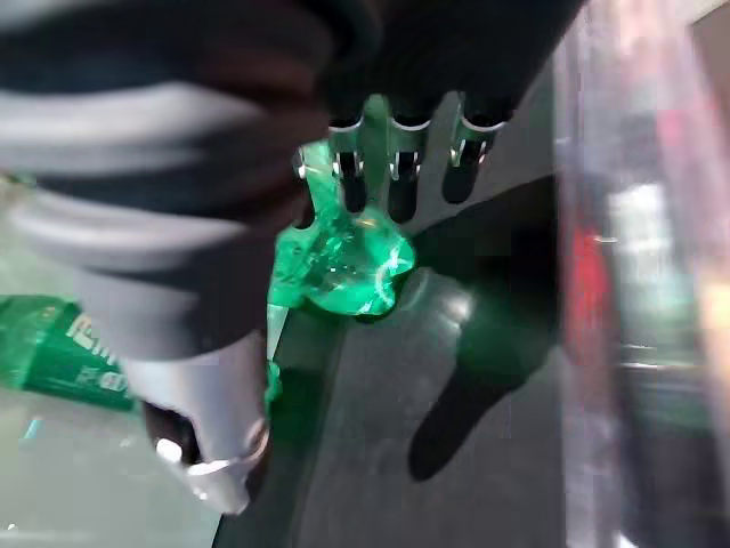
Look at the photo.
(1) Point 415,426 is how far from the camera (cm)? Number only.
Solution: 16.5
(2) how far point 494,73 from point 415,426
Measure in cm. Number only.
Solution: 13.9
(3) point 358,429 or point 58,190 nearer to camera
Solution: point 58,190
